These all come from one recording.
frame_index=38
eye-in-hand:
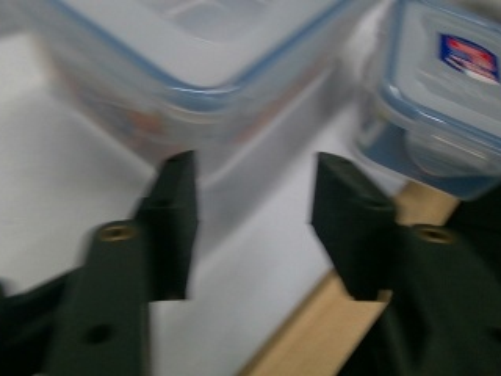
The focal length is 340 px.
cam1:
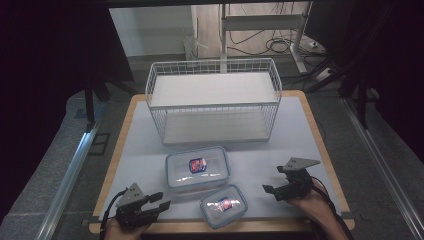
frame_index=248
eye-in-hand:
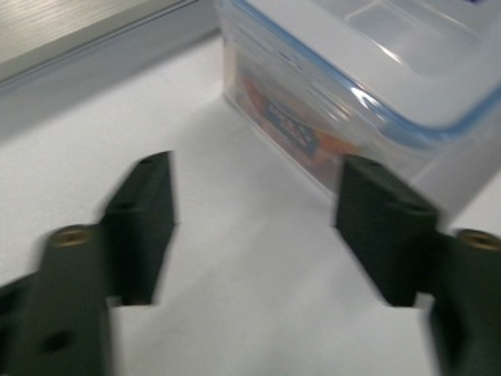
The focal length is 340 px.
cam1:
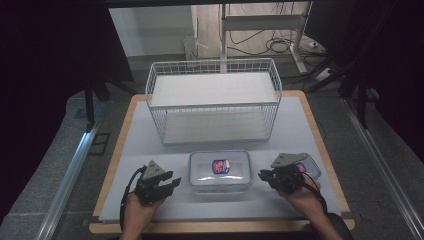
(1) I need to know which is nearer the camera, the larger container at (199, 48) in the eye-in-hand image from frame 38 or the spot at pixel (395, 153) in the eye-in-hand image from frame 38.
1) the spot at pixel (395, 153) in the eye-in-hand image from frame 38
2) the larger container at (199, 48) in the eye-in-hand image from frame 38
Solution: 2
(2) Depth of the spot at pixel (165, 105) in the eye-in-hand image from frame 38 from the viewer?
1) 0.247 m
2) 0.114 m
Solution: 2
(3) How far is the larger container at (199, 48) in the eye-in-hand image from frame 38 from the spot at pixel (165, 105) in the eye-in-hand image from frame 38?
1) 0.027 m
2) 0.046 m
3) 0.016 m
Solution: 1
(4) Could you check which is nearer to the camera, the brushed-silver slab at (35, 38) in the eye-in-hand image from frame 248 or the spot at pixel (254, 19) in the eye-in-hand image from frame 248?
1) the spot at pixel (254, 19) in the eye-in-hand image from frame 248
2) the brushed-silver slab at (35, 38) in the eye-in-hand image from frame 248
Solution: 1
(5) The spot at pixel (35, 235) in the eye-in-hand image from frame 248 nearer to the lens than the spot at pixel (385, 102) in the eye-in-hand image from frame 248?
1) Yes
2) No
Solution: 2
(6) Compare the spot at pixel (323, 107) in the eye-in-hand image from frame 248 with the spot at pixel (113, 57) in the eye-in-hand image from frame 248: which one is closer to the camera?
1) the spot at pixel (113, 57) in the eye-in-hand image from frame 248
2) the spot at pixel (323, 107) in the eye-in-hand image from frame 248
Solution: 2
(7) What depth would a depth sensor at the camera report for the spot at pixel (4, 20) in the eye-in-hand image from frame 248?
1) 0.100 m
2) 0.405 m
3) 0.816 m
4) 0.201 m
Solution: 4
